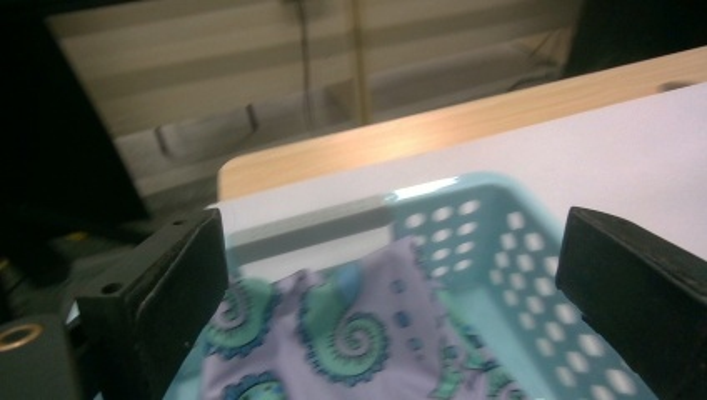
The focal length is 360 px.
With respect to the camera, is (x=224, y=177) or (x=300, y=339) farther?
(x=224, y=177)

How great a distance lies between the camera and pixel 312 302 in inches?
7.30

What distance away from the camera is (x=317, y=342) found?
0.191 meters

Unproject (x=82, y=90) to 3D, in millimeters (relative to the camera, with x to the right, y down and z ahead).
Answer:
(-654, -264, 865)

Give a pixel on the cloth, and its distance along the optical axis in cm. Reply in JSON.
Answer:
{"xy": [350, 332], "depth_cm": 19.0}

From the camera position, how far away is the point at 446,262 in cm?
21.8

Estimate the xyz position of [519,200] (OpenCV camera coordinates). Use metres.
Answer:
(0.082, 0.000, 0.178)

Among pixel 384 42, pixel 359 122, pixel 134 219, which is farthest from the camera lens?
pixel 359 122

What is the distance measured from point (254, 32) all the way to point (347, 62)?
0.362m

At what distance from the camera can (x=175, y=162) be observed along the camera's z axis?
61.39 inches

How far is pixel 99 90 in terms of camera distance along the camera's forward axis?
3.796 feet

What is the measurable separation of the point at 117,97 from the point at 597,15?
1.614 m

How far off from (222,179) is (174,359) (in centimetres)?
33.7

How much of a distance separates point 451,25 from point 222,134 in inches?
43.42

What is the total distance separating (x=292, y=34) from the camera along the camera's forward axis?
4.097 ft

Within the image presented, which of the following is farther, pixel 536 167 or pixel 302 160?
pixel 302 160

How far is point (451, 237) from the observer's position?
0.206 metres

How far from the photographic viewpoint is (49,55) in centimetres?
79.7
